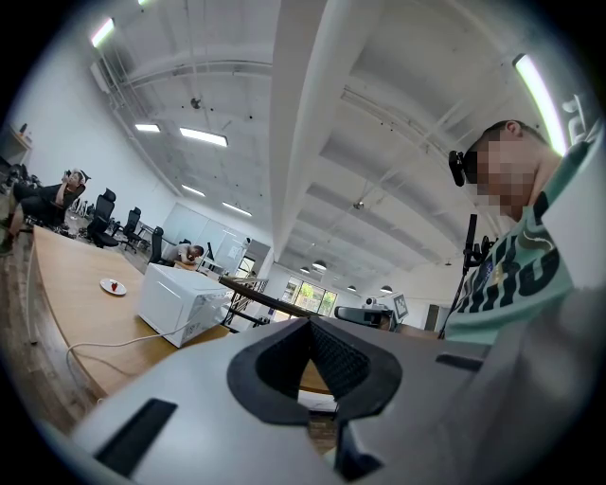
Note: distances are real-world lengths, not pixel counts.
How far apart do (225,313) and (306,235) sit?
5858 millimetres

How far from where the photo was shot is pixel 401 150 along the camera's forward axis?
177.8 cm

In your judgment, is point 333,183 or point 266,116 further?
point 333,183

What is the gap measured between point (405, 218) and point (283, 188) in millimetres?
3281

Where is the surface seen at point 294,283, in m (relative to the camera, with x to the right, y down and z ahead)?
(-0.508, 1.820, 6.438)

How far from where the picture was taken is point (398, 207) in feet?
9.941

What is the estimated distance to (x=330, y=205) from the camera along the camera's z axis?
3884mm

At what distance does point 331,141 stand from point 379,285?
6560 mm

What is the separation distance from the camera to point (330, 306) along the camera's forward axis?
21.082ft

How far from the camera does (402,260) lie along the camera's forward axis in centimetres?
528.8

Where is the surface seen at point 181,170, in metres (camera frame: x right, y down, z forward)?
(-5.449, -3.281, 4.704)

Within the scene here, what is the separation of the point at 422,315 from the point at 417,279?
1509 millimetres

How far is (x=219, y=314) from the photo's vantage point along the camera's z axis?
700mm

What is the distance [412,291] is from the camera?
500.5 centimetres

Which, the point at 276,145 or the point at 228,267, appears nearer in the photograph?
the point at 276,145

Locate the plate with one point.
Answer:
(108, 287)

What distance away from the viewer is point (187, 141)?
309.7 centimetres

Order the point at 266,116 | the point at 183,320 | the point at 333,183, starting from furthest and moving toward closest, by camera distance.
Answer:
1. the point at 333,183
2. the point at 266,116
3. the point at 183,320
